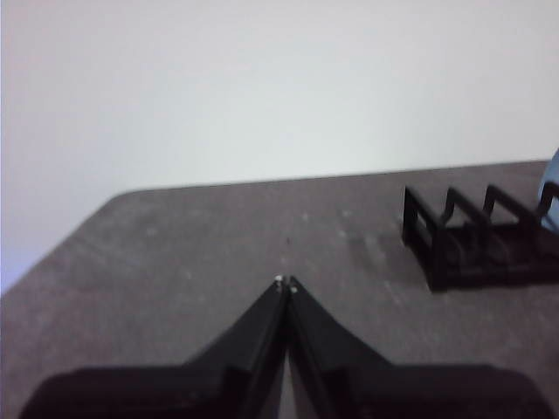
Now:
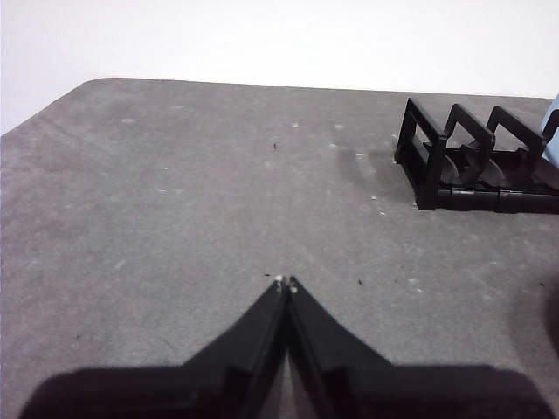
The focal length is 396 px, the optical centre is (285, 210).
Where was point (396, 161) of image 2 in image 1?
[405, 244]
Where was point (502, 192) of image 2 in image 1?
[509, 267]
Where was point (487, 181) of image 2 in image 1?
[493, 257]
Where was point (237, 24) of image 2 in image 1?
[243, 132]
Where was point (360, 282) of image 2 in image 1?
hidden
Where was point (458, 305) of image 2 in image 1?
hidden
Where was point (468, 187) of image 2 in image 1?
[475, 266]
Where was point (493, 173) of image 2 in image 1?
[497, 249]
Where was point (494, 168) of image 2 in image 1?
[498, 245]
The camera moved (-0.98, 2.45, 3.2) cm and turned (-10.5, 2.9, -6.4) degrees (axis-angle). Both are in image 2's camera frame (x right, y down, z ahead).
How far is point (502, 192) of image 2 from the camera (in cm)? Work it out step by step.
Same point in image 1: (509, 267)
Lens distortion: small
Without the rotation = (509, 267) rotated by (10.5, -2.9, 6.4) degrees = (477, 216)
Shift in x = 477 - 502 = -25 px
Pixels from centre = 477 - 285 = 192 px
Depth = (focal length · move right - pixels from centre · move ahead) / shift = (396 · (-0.98) - 192 · 3.2) / (-25) = (-388.08 - 614.4) / (-25) = -1002.48 / (-25) = 40.1 cm
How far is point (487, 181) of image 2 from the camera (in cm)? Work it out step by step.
Same point in image 1: (493, 257)
Lens distortion: small
Without the rotation = (493, 257) rotated by (10.5, -2.9, 6.4) degrees = (464, 205)
Shift in y = 205 - 181 = 24 px
Pixels from centre = 205 - 210 = -5 px
Depth = (focal length · move down - pixels from centre · move ahead) / shift = (396 · 2.45 - (-5) · 3.2) / 24 = (970.2 - (-16)) / 24 = 986.2 / 24 = 41.1 cm
